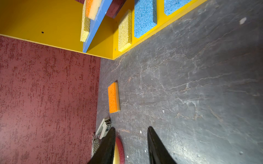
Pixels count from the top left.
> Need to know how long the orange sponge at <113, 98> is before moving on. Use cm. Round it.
12 centimetres
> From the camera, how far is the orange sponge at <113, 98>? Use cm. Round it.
40 centimetres
